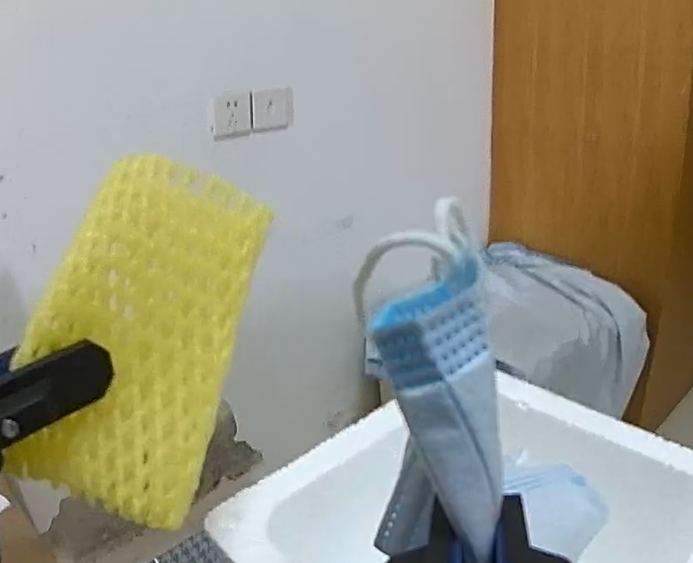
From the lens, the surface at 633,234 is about 117.6cm away.
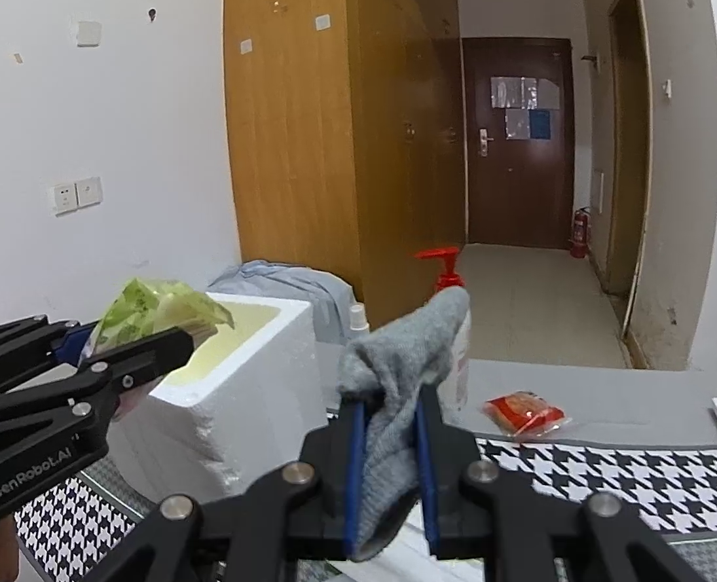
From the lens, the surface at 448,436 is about 8.8cm away.
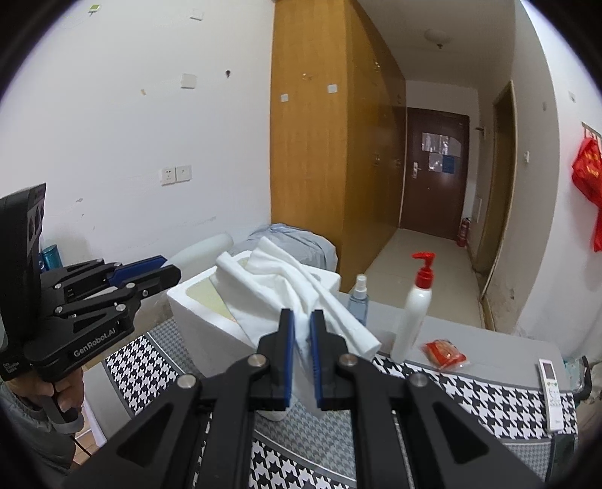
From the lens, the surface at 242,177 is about 134.5cm away.
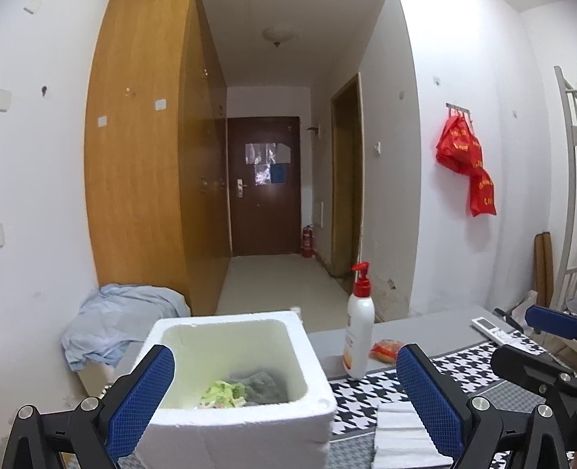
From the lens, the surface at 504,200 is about 135.4cm away.
